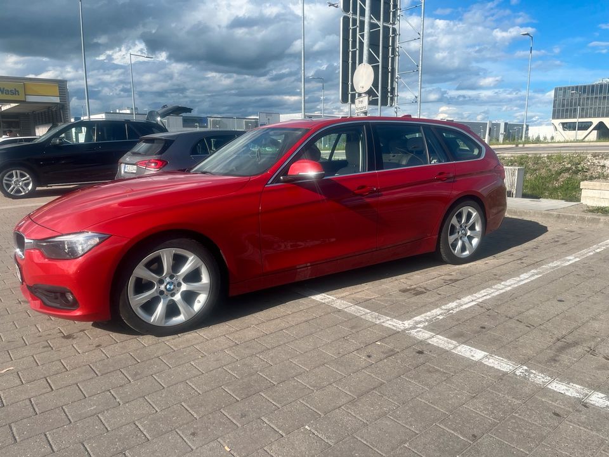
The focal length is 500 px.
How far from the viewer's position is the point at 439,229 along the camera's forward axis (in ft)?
18.2

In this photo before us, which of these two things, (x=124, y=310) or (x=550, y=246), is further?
(x=550, y=246)

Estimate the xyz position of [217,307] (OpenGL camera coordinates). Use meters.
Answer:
(-0.77, -0.69, -4.40)

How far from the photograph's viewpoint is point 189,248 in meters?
3.77

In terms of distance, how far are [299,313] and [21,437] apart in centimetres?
222

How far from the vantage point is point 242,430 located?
2.60m

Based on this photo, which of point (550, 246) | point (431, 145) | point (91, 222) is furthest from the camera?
point (550, 246)

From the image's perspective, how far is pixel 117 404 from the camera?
9.41ft

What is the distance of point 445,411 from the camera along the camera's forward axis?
2.78m

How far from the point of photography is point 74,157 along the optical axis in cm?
1249

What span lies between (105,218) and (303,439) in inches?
80.8

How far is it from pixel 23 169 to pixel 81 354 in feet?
34.4

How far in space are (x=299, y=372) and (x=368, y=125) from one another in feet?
8.96

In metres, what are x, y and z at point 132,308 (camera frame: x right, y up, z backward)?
(-1.24, -0.57, -3.62)

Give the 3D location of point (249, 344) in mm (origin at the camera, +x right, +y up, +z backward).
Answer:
(-400, -843, -3650)

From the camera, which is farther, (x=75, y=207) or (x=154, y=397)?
(x=75, y=207)

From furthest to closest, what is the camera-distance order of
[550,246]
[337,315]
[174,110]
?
[174,110]
[550,246]
[337,315]

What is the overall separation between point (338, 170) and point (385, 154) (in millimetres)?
608

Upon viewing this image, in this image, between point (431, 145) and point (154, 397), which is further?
point (431, 145)

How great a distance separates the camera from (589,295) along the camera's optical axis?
473 cm

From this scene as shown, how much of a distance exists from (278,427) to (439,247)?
356cm

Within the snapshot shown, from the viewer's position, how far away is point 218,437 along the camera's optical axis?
2553 mm

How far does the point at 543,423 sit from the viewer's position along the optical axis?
105 inches
